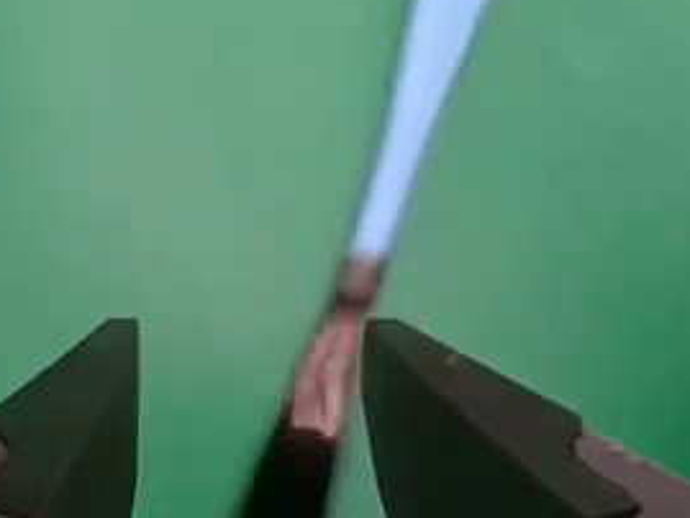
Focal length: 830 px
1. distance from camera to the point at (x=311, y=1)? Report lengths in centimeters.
22.2
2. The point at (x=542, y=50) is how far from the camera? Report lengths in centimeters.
23.3
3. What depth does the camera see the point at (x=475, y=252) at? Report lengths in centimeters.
21.9
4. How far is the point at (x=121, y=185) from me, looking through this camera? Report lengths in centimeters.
20.3
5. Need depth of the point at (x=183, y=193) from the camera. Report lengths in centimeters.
20.6
